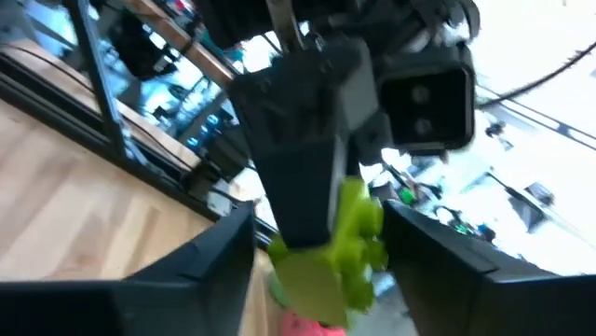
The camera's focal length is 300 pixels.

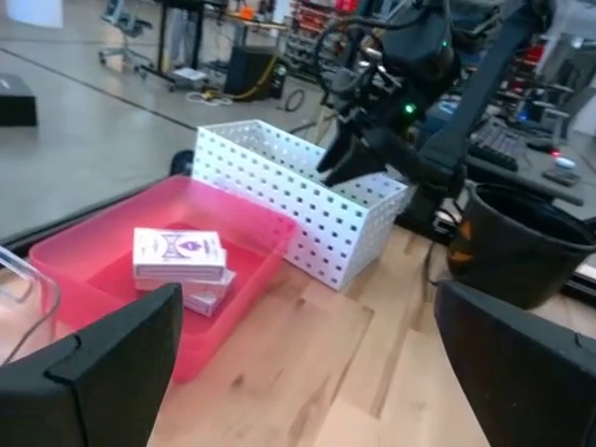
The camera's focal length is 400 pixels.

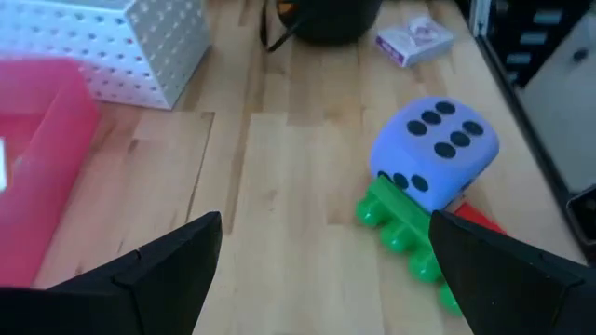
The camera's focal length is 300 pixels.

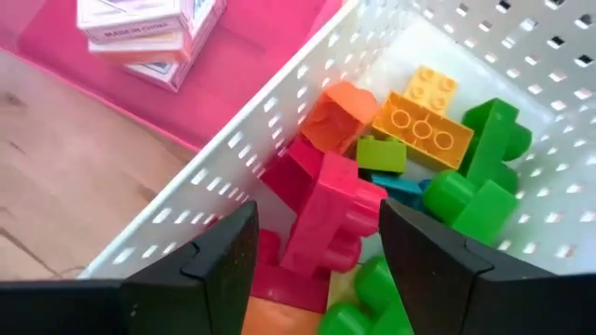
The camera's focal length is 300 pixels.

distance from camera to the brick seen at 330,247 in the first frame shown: 8.0 cm
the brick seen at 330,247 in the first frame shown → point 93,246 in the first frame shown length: 38.8 cm
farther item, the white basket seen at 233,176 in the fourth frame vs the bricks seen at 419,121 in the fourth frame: the bricks
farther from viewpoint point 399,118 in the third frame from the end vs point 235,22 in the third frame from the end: point 235,22 in the third frame from the end
